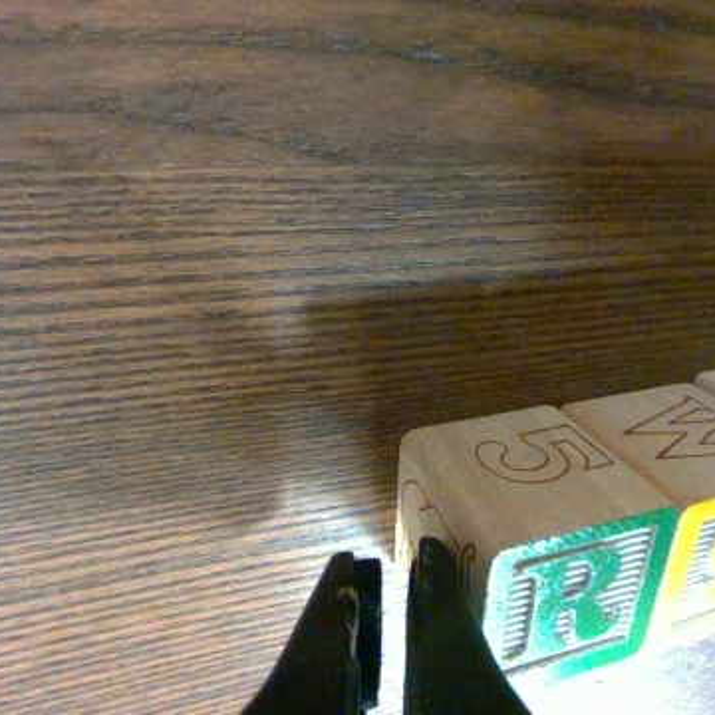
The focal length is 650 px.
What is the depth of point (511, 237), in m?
0.099
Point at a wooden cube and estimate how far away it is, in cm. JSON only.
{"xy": [553, 523], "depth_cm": 8.6}
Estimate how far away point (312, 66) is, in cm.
7.9
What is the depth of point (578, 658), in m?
0.096
